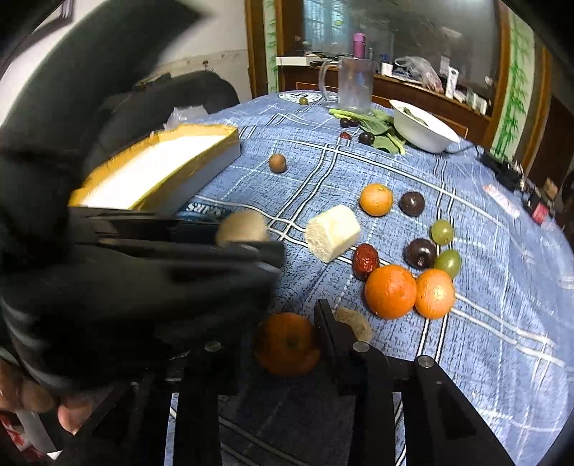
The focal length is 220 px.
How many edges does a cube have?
Twelve edges

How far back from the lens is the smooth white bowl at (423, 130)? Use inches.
about 10.7 inches

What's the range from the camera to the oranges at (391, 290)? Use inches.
about 4.7 inches

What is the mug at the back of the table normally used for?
It is normally used for holding drinks.

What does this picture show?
A dark gripper reaches over a table with a blue and white patterned cloth, where oranges and other small round items are scattered near a white bowl and a mug.

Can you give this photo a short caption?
A black gripper hovers over scattered fruit on a patterned tablecloth.

